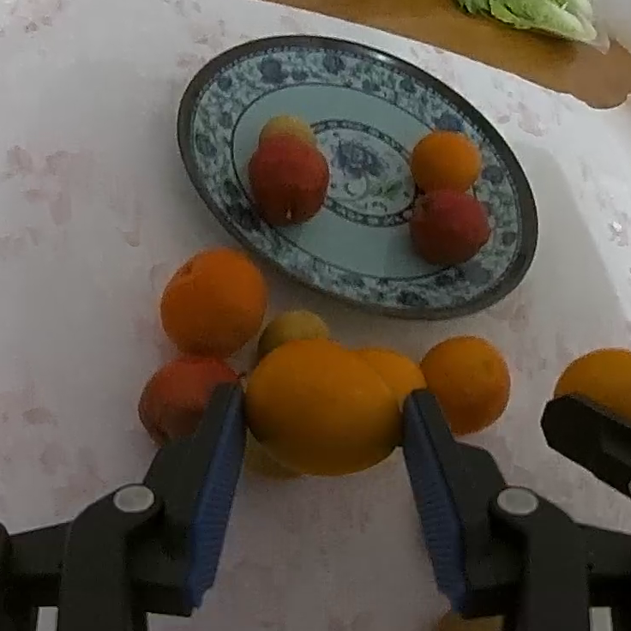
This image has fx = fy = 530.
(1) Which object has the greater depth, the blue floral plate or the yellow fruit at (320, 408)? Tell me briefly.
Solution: The blue floral plate sits farther back.
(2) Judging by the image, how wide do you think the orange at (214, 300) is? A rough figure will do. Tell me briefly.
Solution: Close to 3 centimetres.
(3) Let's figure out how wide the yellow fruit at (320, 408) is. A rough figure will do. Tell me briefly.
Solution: Approximately 3 centimetres.
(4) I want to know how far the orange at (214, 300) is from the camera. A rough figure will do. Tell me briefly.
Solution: Around 15 centimetres.
